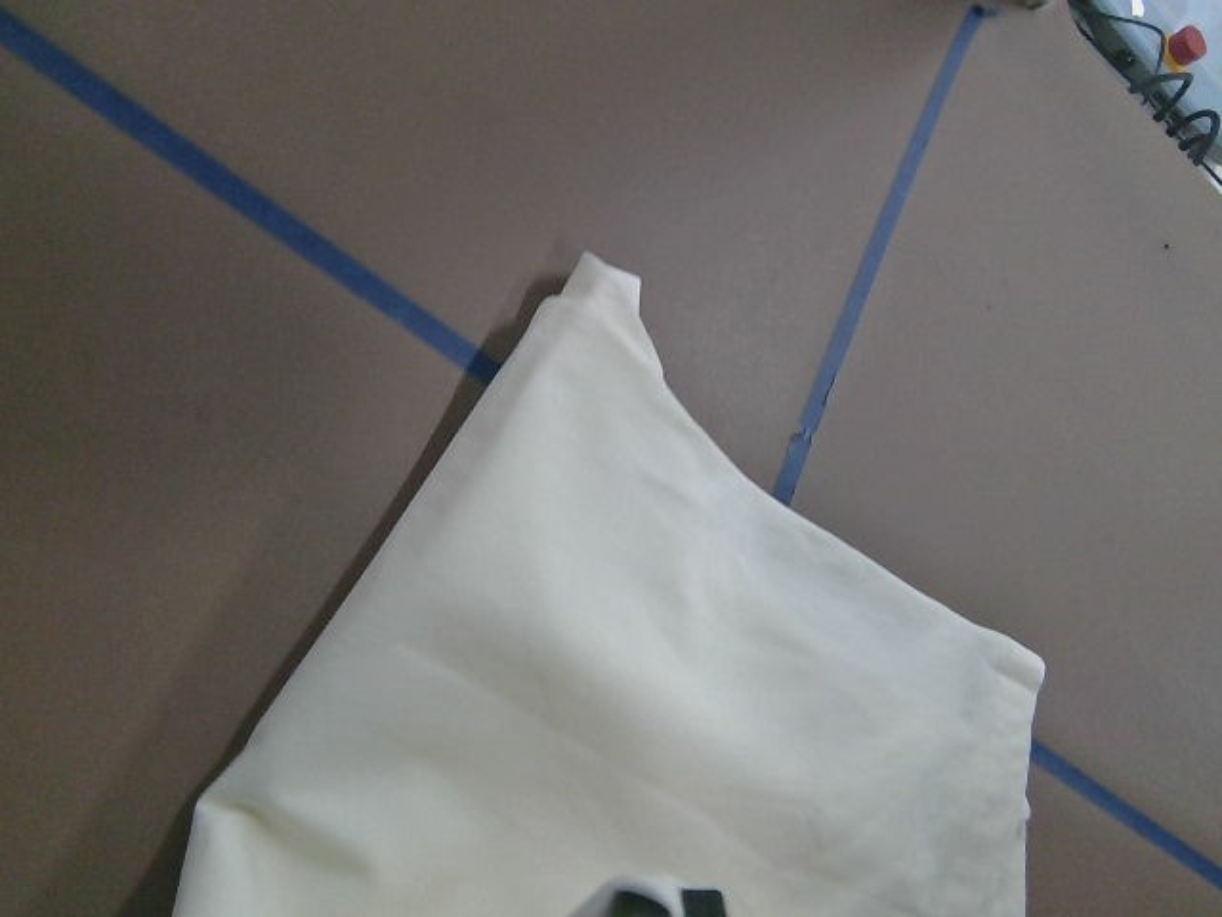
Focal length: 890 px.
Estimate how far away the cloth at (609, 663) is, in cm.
32.1
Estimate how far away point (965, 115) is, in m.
0.472
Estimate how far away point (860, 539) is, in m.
0.381
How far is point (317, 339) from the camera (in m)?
0.292
